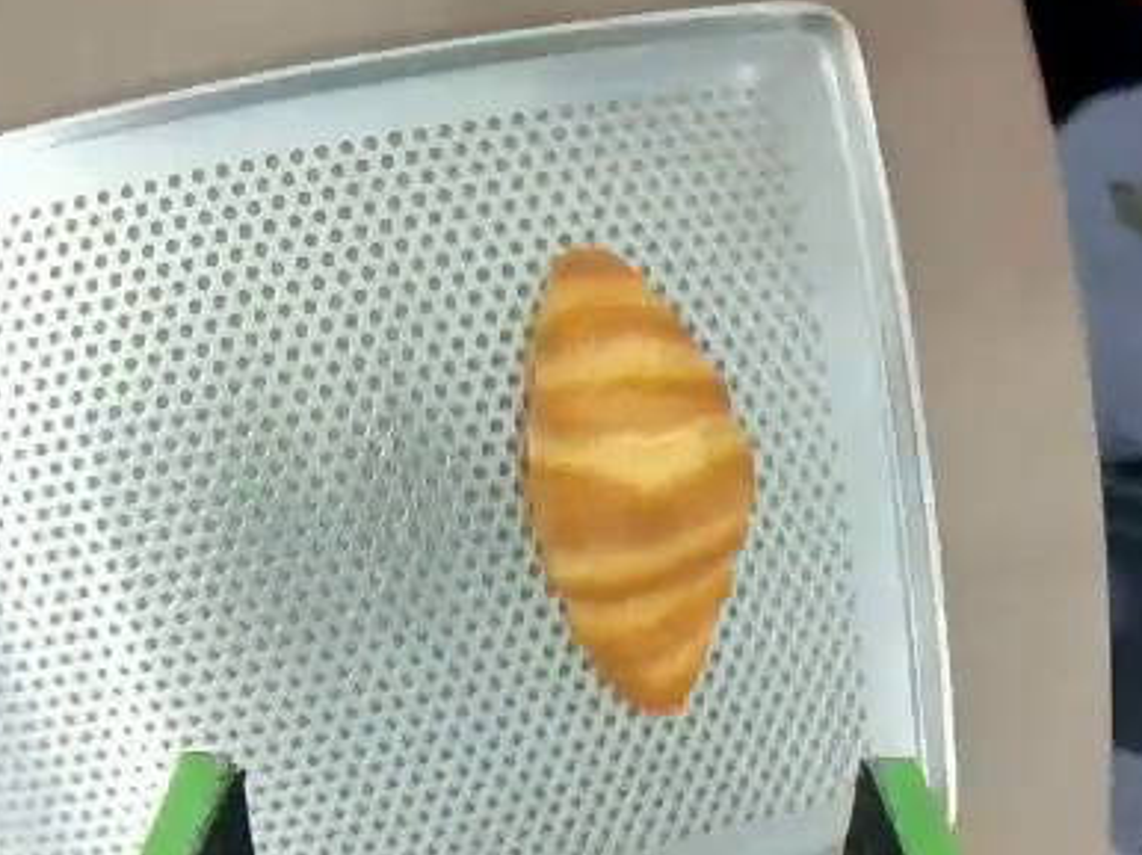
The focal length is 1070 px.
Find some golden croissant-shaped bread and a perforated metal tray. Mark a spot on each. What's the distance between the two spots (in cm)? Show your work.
Golden croissant-shaped bread: pixel (634, 477), depth ≈ 30.5 cm
Perforated metal tray: pixel (48, 489), depth ≈ 32.9 cm
Gap in the image plane ≈ 19.1 cm
Depth gap = 32.9 - 30.5 = 2.4 cm
Total distance = sqrt(gap in the image plane^2 + depth gap^2) = sqrt(19.1^2 + 2.4^2) = 19.3 cm
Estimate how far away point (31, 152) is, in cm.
31.6
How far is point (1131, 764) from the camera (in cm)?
139.7
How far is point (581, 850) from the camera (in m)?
0.365
